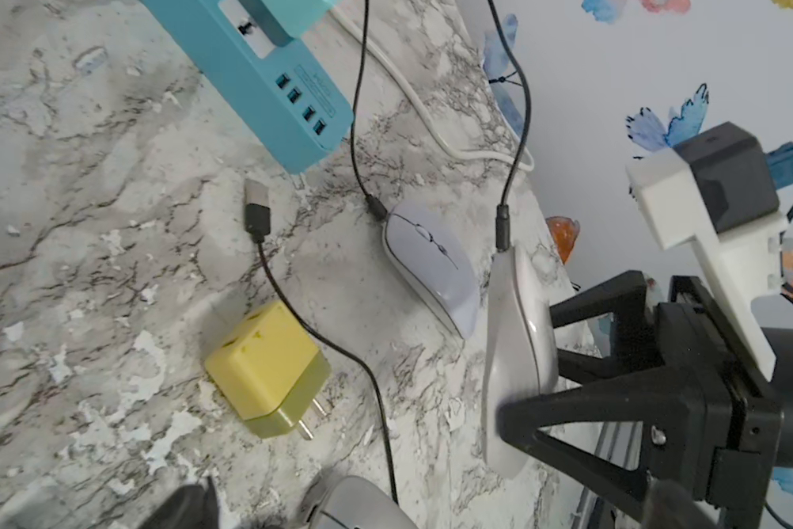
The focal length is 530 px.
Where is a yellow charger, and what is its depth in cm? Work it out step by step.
Location: (267, 368)
Edges: (235, 328), (304, 413)
Span in pixels = √((304 − 235)² + (413 − 328)²) = 109 px
Actual span ≈ 4.9 cm
Distance from the camera = focal length × actual span / span in pixels = 530 × 4.9 / 109 = 23.8 cm
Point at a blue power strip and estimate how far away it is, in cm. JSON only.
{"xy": [273, 81], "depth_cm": 29.5}
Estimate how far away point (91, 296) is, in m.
0.214
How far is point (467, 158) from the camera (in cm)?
51.0
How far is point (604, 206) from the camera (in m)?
0.667
